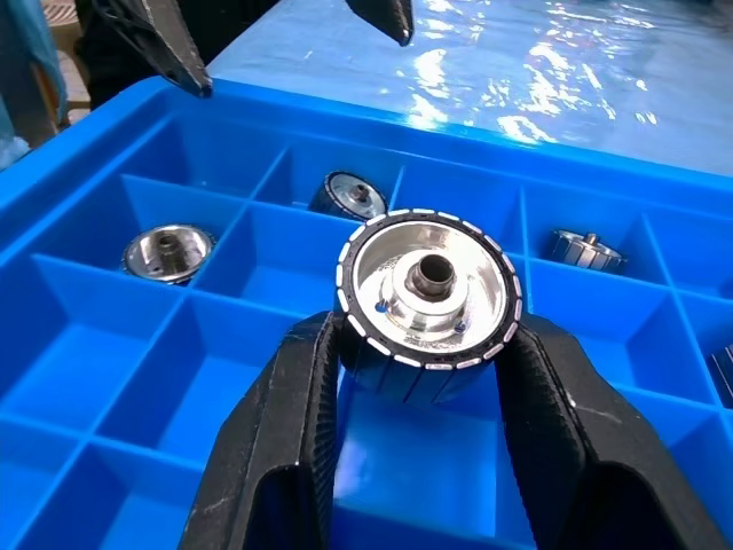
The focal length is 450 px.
Operator: Find the distance between pixel <417, 295> and the camera. Report lengths in centimetres. Leave out the unit.
Robot: 8.1
Operator: Camera distance of pixel <543, 430>, in centimetres? Leave out the unit.
Robot: 7.0
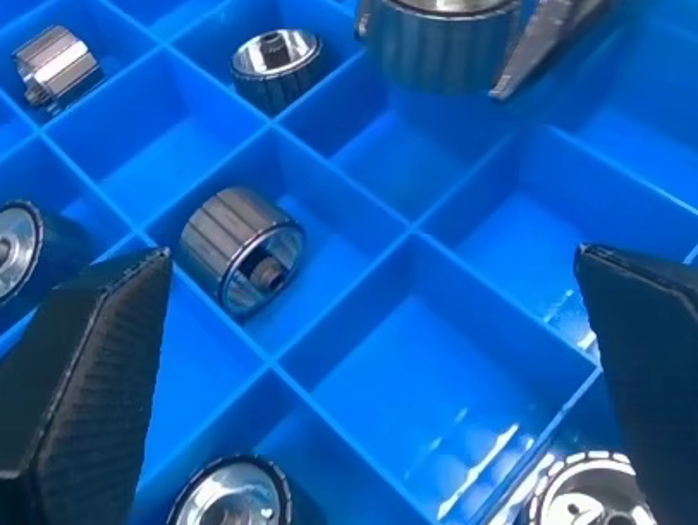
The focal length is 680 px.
Operator: Find the distance between pixel <356, 231> and the camera. Report lengths in centimetres. Leave out the unit.
Robot: 20.8
Operator: Camera distance of pixel <119, 522>, in centimetres? Leave out the unit.
Robot: 7.9
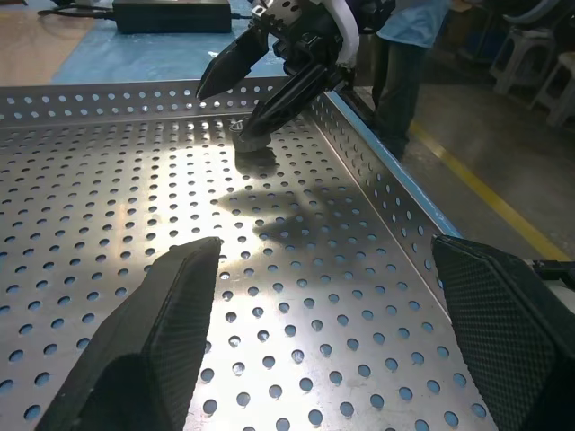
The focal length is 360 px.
Operator: Find the distance between pixel <346, 390> and the camera. Report lengths in centimetres. Leave out the unit.
Robot: 16.4
Operator: Camera distance of pixel <338, 134>, in centimetres? Leave out the unit.
Robot: 32.9
